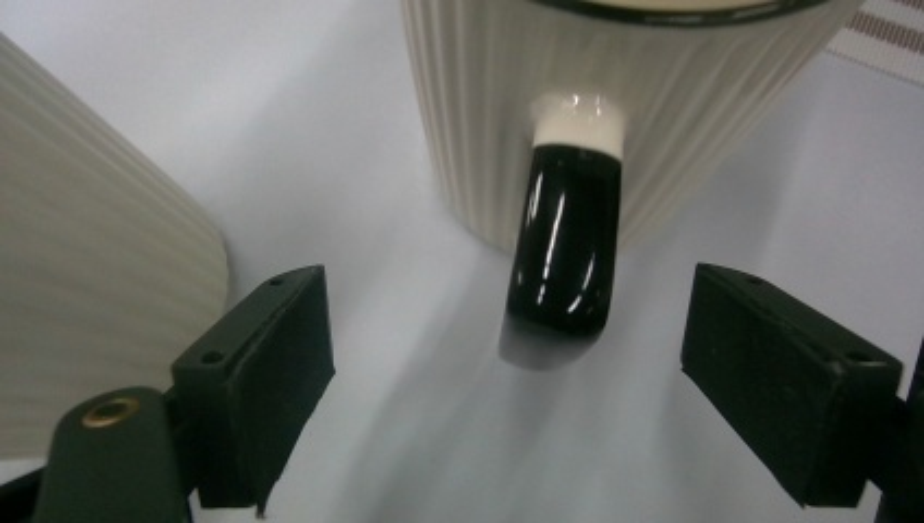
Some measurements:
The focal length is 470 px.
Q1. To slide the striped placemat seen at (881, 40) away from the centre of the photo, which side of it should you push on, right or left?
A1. Left.

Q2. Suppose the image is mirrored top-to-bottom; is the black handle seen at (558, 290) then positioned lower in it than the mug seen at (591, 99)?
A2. No.

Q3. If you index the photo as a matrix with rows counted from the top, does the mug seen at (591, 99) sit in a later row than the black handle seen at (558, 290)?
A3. No.

